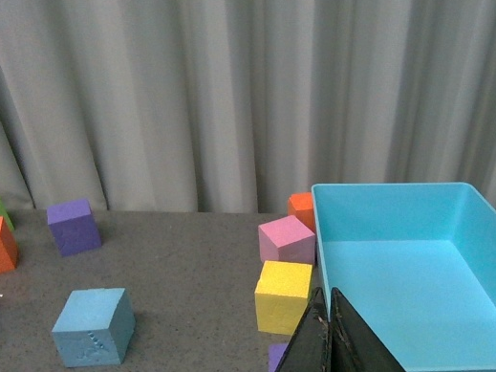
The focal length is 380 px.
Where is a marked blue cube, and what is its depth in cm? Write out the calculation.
Pixel: (92, 331)
Edges: (52, 329), (133, 325)
Span in the image = √((133 − 52)² + (329 − 325)²) = 81 px
Real span ≈ 8.6 cm
Depth = focal length × real span / span in the image = 380 × 8.6 / 81 = 40.3 cm
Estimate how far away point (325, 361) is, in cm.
7.4
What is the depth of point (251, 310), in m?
0.488
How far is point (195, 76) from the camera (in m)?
0.613
